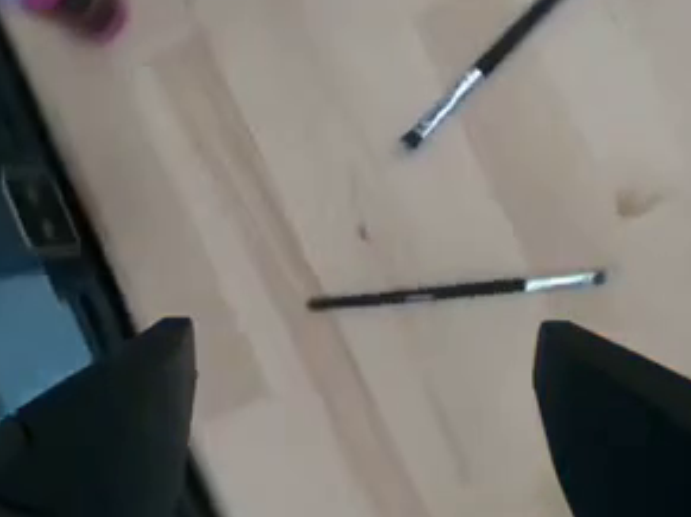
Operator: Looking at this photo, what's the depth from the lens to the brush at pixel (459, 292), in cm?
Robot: Estimated at 37.1 centimetres.
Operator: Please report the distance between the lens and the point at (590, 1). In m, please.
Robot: 0.360 metres or so.
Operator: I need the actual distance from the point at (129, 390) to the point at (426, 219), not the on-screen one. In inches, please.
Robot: roughly 11.9 inches
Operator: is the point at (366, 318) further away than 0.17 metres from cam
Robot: yes
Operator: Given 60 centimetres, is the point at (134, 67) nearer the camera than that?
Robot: yes
